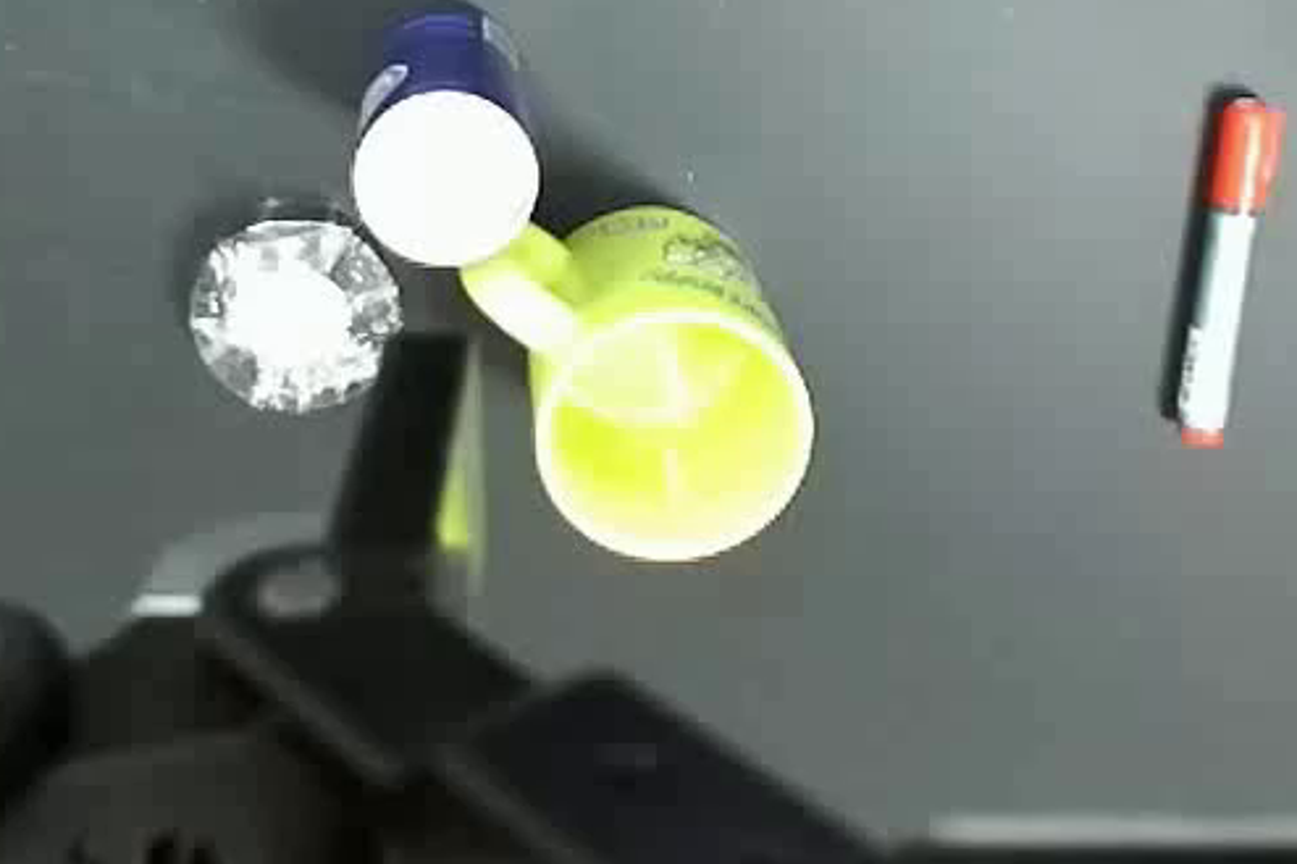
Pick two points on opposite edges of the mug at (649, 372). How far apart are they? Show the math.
True size ≈ 11.7 cm
Opposite edges: (590, 225), (721, 549)
Size in the image = √((721 - 590)² + (549 - 225)²) = 349 px
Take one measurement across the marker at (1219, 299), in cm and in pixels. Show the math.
True size ≈ 13.2 cm
Opposite edges: (1195, 444), (1253, 99)
Size in the image = √((1253 - 1195)² + (444 - 99)²) = 350 px
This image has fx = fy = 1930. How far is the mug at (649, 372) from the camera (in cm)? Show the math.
Distance = focal length × true size / size in the image = 1930 × 11.7 / 349 = 64.7 cm
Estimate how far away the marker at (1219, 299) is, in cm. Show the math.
Distance = focal length × true size / size in the image = 1930 × 13.2 / 350 = 72.8 cm
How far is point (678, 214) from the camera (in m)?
0.67
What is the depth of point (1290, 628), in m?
0.77
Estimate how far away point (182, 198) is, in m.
0.66
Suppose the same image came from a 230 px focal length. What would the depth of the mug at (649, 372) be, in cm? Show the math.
Distance = focal length × true size / size in the image = 230 × 11.7 / 349 = 7.7 cm
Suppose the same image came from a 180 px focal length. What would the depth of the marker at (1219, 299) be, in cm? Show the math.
Distance = focal length × true size / size in the image = 180 × 13.2 / 350 = 6.8 cm
